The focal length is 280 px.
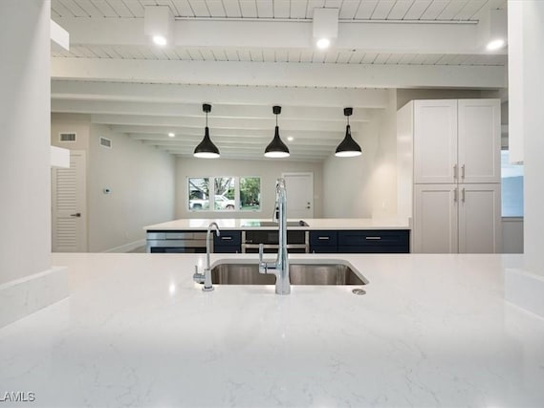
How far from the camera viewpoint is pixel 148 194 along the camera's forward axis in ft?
23.3

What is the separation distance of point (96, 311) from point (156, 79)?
294cm

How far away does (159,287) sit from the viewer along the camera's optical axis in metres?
1.04

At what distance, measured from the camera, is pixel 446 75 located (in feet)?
10.3

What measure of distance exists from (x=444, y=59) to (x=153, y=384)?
375 centimetres

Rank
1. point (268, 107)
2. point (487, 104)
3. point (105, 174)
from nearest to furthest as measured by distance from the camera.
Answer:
point (487, 104) < point (268, 107) < point (105, 174)

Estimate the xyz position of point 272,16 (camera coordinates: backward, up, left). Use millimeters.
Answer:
(-2344, 1572, -9)

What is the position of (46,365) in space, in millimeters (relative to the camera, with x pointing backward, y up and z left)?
(-567, -325, 454)

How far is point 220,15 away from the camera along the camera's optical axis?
2336 mm

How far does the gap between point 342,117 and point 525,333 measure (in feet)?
13.6

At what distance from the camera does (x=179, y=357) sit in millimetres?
594

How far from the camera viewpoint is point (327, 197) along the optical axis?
8095mm

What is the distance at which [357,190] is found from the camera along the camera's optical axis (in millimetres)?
5364

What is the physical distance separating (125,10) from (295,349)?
2.85 m

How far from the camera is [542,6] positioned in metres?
0.77

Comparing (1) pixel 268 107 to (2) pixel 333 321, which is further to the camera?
(1) pixel 268 107

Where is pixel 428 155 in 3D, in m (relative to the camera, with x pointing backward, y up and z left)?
(-2.98, 0.52, -1.68)

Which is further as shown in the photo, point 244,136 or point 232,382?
point 244,136

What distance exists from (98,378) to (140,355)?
0.27 feet

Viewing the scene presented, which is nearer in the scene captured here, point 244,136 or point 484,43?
point 484,43

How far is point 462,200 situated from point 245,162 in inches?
259

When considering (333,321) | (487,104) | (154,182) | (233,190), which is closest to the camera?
(333,321)

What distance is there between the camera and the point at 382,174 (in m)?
4.05
